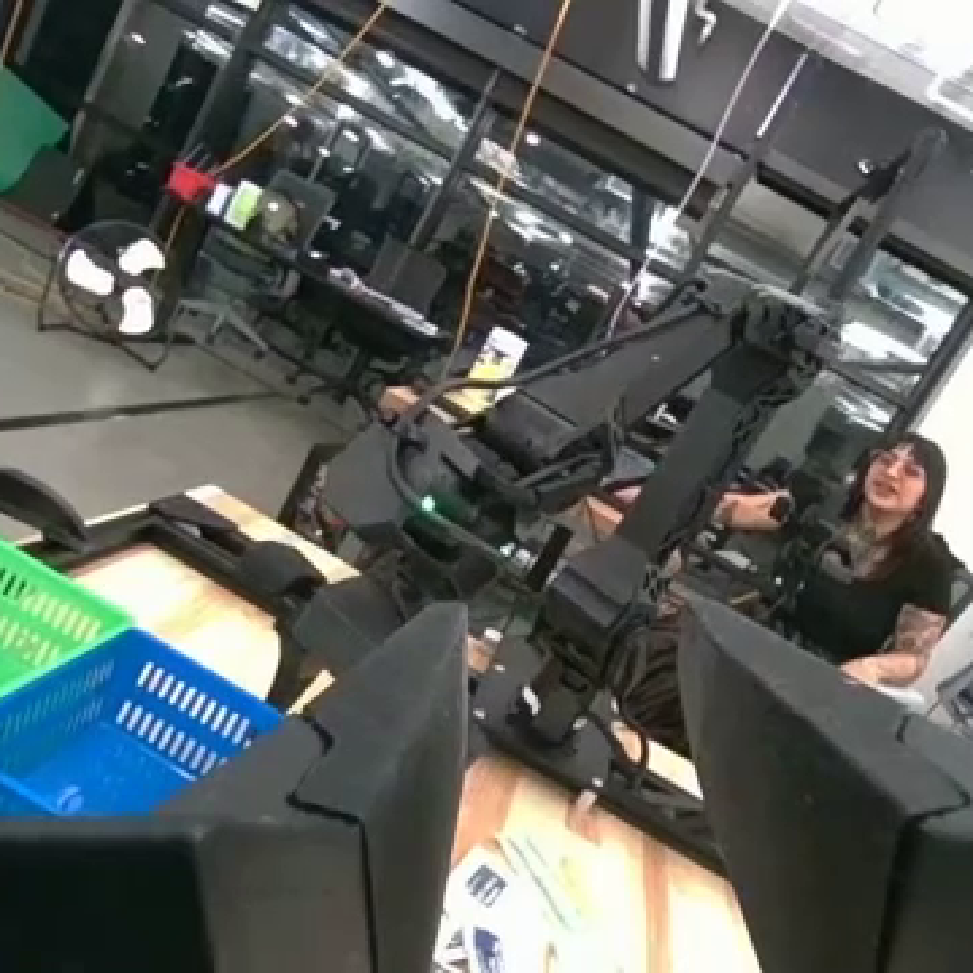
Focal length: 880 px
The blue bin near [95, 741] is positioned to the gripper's left.
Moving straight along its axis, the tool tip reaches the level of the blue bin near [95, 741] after 30.4 cm.
